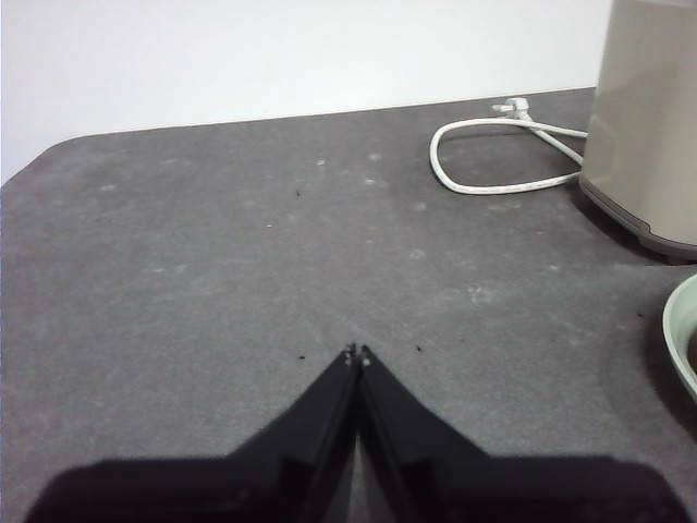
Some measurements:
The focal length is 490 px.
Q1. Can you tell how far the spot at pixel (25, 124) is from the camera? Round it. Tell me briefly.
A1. The depth is 70 cm.

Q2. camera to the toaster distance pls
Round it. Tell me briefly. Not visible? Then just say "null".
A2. Approximately 34 cm.

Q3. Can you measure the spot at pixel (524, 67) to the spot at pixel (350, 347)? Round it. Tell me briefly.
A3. Somewhere around 62 cm.

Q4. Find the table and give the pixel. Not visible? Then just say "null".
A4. (219, 274)

